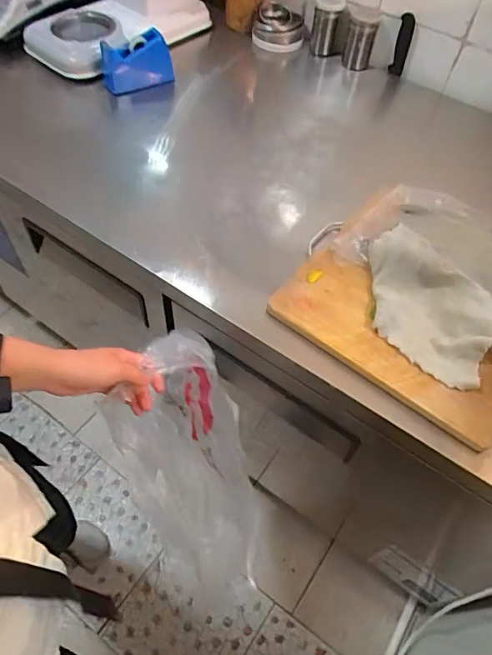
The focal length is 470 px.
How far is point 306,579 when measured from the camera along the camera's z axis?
47.02 inches

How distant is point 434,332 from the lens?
0.65 metres

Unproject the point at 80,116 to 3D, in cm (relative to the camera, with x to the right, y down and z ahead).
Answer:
(-34.9, -44.6, 100.2)

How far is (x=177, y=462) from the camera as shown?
31.71 inches

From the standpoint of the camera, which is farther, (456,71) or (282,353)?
(456,71)

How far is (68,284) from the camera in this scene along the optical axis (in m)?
1.44

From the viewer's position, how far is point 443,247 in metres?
0.68

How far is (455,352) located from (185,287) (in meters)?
0.39

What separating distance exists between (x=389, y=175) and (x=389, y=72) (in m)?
0.24

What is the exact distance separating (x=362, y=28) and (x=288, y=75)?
0.593ft

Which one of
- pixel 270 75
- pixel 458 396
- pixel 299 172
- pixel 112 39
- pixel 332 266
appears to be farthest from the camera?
pixel 270 75

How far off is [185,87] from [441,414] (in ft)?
2.85

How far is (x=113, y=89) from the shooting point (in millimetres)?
976

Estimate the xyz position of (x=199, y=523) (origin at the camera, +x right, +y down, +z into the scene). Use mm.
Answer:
(-70, 298, 720)

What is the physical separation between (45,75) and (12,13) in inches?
5.50

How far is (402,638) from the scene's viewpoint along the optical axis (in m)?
1.09

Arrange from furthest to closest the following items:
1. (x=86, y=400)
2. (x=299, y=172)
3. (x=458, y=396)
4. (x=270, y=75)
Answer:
(x=86, y=400), (x=270, y=75), (x=299, y=172), (x=458, y=396)

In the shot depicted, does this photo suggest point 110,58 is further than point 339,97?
No

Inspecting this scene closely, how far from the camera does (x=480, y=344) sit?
62.1 cm

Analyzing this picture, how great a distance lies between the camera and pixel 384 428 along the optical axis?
629 millimetres

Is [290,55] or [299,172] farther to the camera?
[290,55]

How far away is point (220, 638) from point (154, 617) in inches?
6.39

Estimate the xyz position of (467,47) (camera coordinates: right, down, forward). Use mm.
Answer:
(448, -567, 962)
